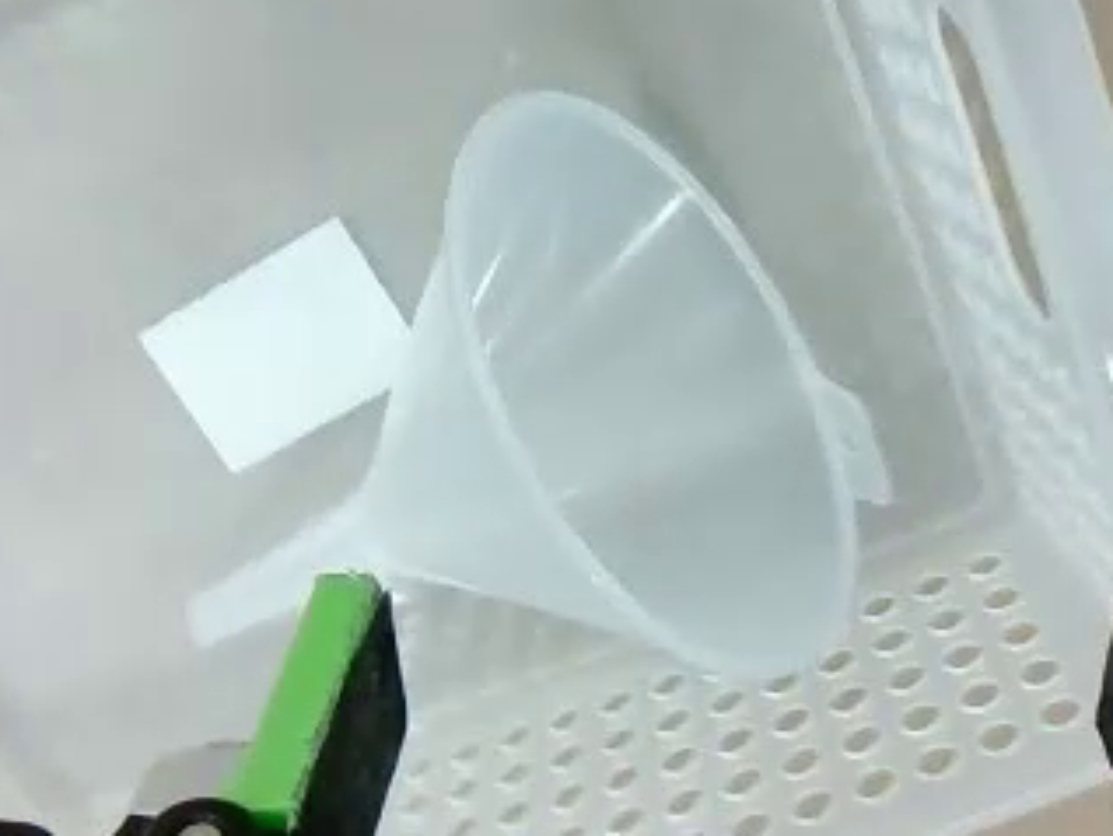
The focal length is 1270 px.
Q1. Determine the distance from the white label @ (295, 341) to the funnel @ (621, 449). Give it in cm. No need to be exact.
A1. Best guess: 7 cm.

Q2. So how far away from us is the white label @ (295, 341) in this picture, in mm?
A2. Roughly 248 mm from the viewpoint.

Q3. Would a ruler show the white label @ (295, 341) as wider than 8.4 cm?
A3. Nope.

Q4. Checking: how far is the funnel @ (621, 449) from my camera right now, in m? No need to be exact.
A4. 0.26 m, roughly.

